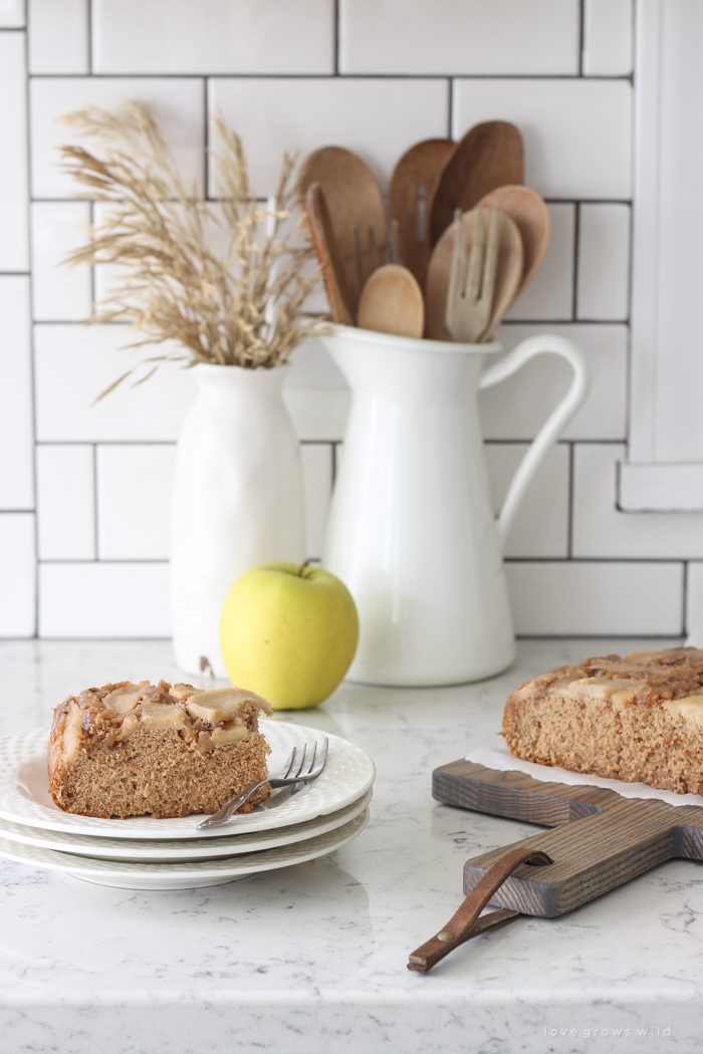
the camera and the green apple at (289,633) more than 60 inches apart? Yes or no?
no
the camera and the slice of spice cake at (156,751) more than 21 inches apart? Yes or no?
yes
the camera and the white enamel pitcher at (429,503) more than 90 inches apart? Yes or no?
no
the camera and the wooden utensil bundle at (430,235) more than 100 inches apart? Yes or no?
no
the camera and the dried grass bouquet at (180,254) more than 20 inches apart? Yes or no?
yes
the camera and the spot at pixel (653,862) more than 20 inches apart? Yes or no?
yes
